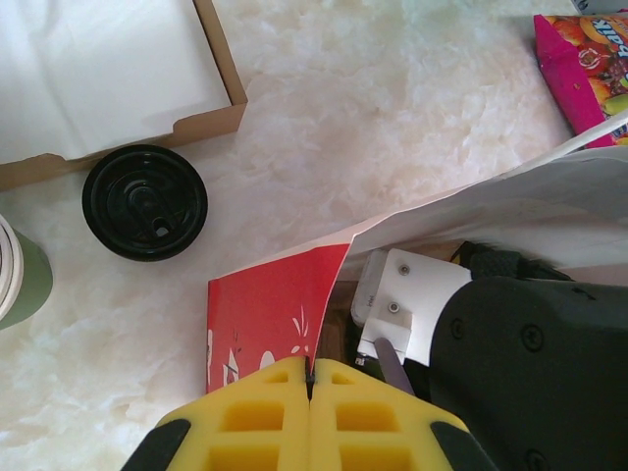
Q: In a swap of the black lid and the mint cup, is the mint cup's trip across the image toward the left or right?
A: Right
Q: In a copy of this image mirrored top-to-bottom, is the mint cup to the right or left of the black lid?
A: Left
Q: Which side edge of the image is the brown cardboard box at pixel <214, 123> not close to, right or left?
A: Right
